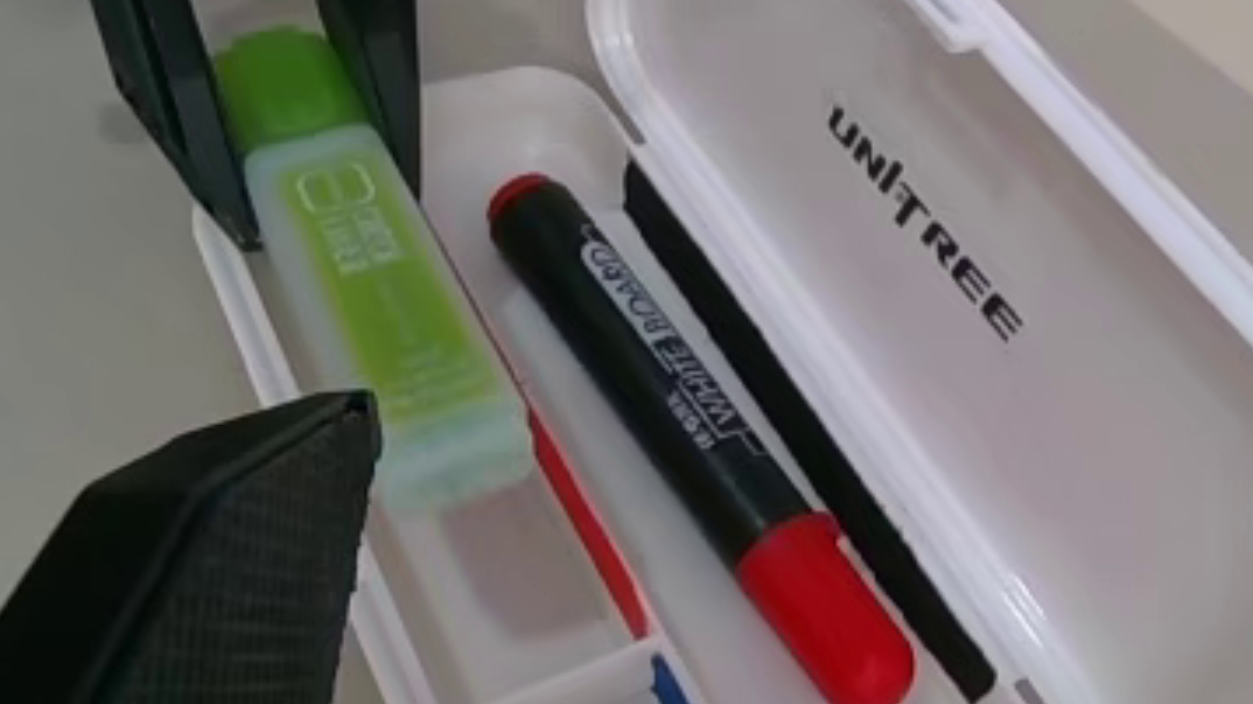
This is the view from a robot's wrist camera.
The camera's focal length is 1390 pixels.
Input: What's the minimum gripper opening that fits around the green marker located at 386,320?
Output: Maybe 2.8 cm.
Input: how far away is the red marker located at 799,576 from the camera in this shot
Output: Maybe 23.5 cm.
